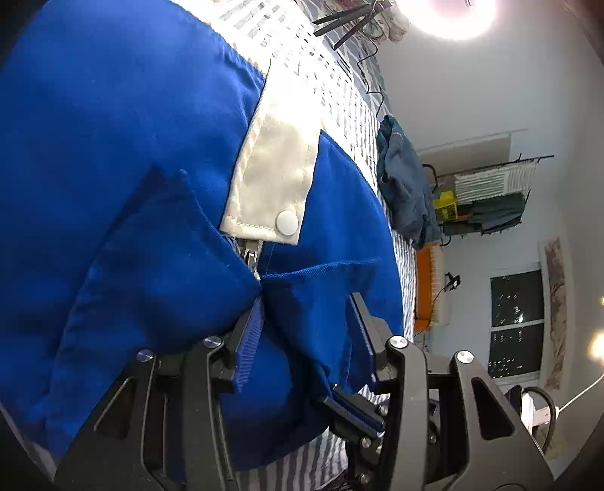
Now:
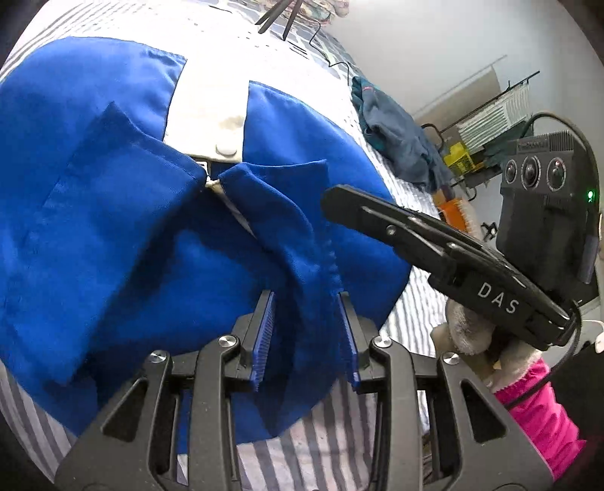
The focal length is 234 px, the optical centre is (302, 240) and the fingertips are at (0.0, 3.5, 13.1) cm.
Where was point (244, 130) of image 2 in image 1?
[306, 204]
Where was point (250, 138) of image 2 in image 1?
[309, 212]
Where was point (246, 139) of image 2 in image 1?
[306, 215]
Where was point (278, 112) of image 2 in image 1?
[336, 178]
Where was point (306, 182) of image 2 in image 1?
[354, 284]
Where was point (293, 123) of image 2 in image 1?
[345, 194]
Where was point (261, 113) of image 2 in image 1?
[323, 178]
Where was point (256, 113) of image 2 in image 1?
[319, 179]
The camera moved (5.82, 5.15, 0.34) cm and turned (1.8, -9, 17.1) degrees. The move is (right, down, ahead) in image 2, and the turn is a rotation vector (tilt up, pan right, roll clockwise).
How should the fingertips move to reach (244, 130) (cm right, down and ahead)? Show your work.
Same point in image 1: (306, 204)
Lens distortion: noticeable, but triangulation still works here
Without the rotation = (306, 204) rotated by (-1.8, 9, -17.1) degrees = (333, 206)
Parallax in x = 333 − 244 = 89 px
Pixels from centre = 333 − 302 = 31 px
Depth = (focal length × move right − pixels from centre × move ahead) ÷ parallax = (234 × 5.82 − 31 × 0.34) ÷ 89 = (1361.88 − 10.54) ÷ 89 = 1351.34 ÷ 89 = 15.2 cm
Right of the camera ≈ -4.2 cm
Down from the camera ≈ -7.9 cm
Offset = (right, down, depth) − fingertips = (-4.2, -7.9, 15.2) − (0.0, 3.5, 13.1) = (-4.2, -11.4, 2.1) cm
Between the fingers? no
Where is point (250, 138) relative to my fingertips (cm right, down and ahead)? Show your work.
Same point in image 1: (309, 212)
Lens distortion: small
Without the rotation = (309, 212) rotated by (-1.8, 9, -17.1) degrees = (338, 213)
Parallax in x = 338 − 250 = 88 px
Pixels from centre = 338 − 302 = 36 px
Depth = (focal length × move right − pixels from centre × move ahead) ÷ parallax = (234 × 5.82 − 36 × 0.34) ÷ 88 = (1361.88 − 12.24) ÷ 88 = 1349.64 ÷ 88 = 15.3 cm
Right of the camera ≈ -3.7 cm
Down from the camera ≈ -7.3 cm
Offset = (right, down, depth) − fingertips = (-3.7, -7.3, 15.3) − (0.0, 3.5, 13.1) = (-3.7, -10.8, 2.2) cm
Between the fingers? no
